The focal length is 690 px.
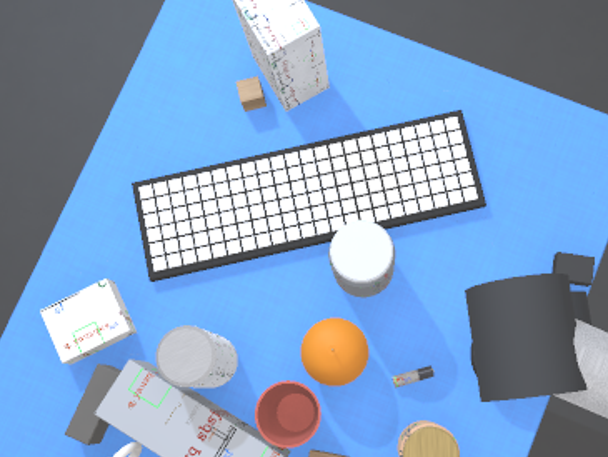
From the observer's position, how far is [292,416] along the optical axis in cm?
83.2

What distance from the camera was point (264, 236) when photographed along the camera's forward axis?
0.877 meters

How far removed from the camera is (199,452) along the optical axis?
772 mm

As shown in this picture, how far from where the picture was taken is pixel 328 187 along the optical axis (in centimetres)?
88.6

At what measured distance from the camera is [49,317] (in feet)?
2.849

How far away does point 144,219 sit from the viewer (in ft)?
2.957

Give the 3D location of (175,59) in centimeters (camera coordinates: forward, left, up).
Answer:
(96.5, 16.8, 22.2)

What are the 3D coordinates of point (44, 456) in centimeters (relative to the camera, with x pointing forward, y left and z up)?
(85.7, 31.8, -28.0)

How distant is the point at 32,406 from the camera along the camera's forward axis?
873 mm

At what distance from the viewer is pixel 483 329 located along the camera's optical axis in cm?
50.8

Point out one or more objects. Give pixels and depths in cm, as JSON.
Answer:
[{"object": "block", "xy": [90, 402], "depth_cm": 82.6}]
